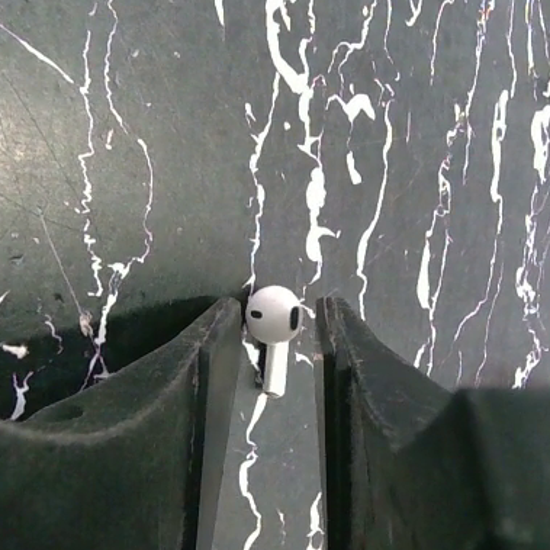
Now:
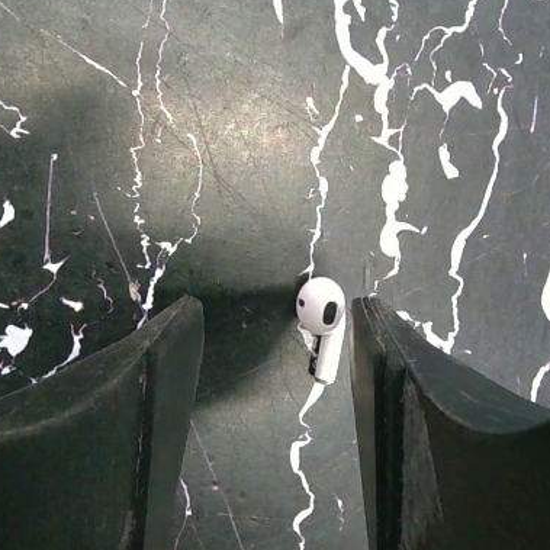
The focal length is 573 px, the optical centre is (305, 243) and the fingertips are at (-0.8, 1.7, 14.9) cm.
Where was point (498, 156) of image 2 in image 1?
[387, 163]
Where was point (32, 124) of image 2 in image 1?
out of view
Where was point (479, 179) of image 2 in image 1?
[375, 184]
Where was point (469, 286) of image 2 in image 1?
[370, 283]
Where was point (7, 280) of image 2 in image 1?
out of view
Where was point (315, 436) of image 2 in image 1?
[260, 452]
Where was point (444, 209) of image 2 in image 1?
[352, 213]
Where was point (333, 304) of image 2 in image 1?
[296, 308]
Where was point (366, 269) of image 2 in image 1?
[296, 275]
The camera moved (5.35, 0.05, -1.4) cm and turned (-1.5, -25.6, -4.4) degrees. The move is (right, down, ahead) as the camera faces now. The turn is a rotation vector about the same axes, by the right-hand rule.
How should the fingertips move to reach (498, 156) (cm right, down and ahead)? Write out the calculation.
Same point in image 1: (387, 163)
Lens distortion: small
Without the rotation = (387, 163) rotated by (1.5, 25.6, 4.4) degrees = (697, 149)
Shift in x = 697 - 498 = 199 px
Pixels from centre = 697 - 305 = 392 px
Depth = (focal length * move right - pixels from centre * move ahead) / shift = (573 * 5.35 - 392 * (-1.4)) / 199 = (3065.55 - (-548.8)) / 199 = 3614.35 / 199 = 18.2 cm
Right of the camera = (x - centre x) * depth / focal length = (498 - 305) * 18.2 / 573 = 6.1 cm
Down from the camera = (y - centre y) * depth / focal length = (156 - 243) * 18.2 / 573 = -2.8 cm
From the fingertips = (right, down, depth) - fingertips = (6.1, -2.8, 18.2) - (-0.8, 1.7, 14.9) = (6.9, -4.5, 3.3) cm
Between the fingers? no
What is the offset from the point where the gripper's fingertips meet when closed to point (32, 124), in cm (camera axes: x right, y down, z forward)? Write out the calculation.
Same point in image 1: out of view, so can't triangulate
Depth ~ 13.2 cm
Right of the camera = (x - centre x) * depth / focal length = (32 - 305) * 13.2 / 573 = -6.3 cm
Down from the camera = (y - centre y) * depth / focal length = (124 - 243) * 13.2 / 573 = -2.7 cm
From the fingertips = (right, down, depth) - fingertips = (-6.3, -2.7, 13.2) - (-0.8, 1.7, 14.9) = (-5.5, -4.4, -1.7) cm
Between the fingers? no
